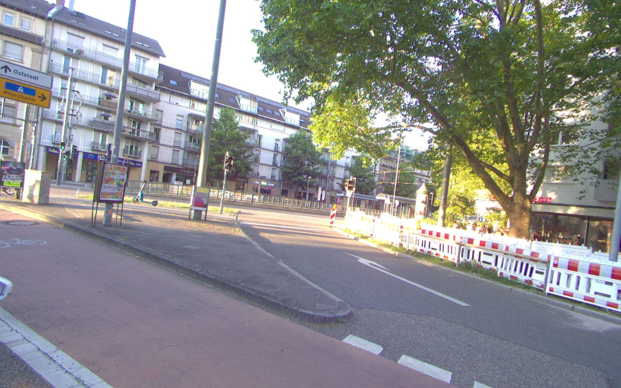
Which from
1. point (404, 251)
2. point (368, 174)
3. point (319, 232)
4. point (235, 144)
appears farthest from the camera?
point (368, 174)

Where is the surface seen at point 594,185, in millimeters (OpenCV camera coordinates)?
(19907, -1179, 22444)

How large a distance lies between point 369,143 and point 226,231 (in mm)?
15947

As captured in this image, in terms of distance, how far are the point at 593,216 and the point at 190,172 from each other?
50.8 meters

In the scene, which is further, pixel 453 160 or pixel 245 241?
pixel 453 160

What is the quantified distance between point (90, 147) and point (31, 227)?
1660 inches

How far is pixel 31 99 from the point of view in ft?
36.4

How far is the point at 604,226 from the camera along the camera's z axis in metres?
23.1

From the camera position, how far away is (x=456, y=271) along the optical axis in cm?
959

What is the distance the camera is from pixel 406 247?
40.8 ft

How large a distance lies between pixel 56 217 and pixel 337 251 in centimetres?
791

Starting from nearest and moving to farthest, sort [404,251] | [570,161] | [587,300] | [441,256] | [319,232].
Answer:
[587,300]
[441,256]
[404,251]
[319,232]
[570,161]

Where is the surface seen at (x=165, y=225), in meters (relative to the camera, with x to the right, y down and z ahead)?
(-4.50, 0.67, 9.82)

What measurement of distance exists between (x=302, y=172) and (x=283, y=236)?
46159mm

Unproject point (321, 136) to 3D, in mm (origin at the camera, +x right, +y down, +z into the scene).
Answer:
(562, -3873, 19513)

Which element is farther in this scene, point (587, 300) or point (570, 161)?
point (570, 161)

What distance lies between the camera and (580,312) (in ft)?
22.4

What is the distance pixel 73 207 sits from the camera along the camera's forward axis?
423 inches

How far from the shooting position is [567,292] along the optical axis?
7.52 metres

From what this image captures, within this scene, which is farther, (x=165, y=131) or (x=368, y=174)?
(x=368, y=174)

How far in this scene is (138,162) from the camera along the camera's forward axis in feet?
160

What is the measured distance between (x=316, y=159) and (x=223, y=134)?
62.1ft

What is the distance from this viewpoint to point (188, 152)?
52.9 m
